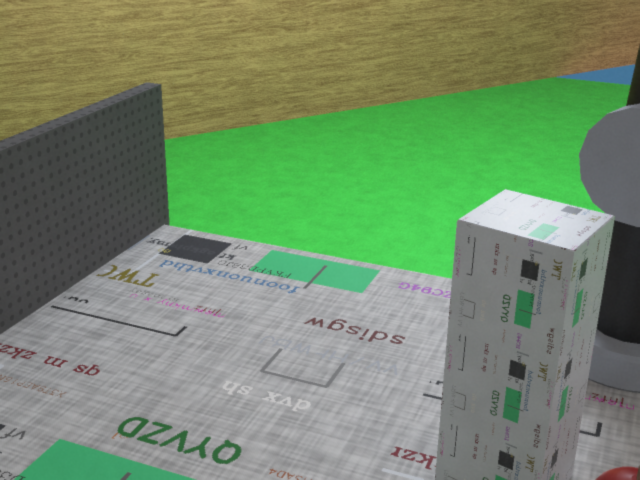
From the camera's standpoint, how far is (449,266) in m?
2.621

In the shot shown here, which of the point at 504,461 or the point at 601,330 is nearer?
the point at 504,461

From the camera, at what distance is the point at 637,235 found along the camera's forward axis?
72.4 cm

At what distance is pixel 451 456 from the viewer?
62.3 centimetres

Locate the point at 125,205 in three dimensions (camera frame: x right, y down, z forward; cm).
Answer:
(-21.8, -3.9, 98.5)

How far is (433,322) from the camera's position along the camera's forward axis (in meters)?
0.860

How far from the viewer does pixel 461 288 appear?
0.571m

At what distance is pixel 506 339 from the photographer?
563 millimetres

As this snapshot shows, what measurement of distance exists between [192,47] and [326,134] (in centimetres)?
67.3

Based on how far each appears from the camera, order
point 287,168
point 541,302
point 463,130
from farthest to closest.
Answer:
point 463,130 → point 287,168 → point 541,302

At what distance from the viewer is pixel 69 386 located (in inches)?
29.48

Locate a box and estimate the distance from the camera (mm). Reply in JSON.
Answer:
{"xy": [520, 338], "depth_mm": 557}

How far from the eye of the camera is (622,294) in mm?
749

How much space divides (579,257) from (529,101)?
13.109 feet

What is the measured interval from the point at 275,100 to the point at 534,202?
3417 millimetres

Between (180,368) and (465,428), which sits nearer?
(465,428)

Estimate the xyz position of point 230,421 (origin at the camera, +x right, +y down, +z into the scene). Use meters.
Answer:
(-0.072, 0.146, 0.707)

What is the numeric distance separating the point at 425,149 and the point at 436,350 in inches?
113.59
